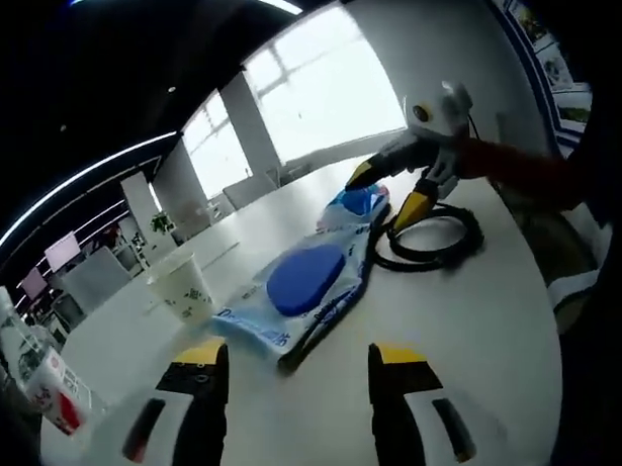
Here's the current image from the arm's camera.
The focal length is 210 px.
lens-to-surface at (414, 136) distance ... 23.7 centimetres
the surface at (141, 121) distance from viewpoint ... 247.2 centimetres
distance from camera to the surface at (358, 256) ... 23.5 centimetres
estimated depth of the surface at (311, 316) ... 17.2 centimetres
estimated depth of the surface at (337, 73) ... 193.5 centimetres
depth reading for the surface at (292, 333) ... 15.9 centimetres
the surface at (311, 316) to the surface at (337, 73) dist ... 261.2 centimetres
